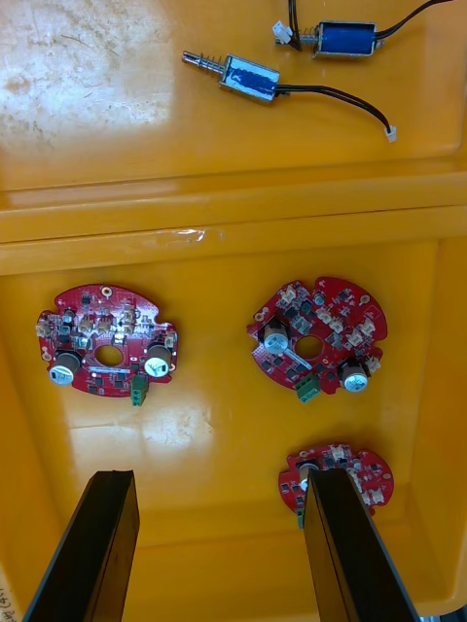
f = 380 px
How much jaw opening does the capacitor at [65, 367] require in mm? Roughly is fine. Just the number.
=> 14
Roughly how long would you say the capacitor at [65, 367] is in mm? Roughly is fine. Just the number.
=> 22
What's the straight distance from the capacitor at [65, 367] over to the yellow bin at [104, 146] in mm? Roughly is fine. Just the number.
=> 139
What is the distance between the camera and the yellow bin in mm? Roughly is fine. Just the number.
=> 222
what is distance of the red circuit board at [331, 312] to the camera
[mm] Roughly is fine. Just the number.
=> 250
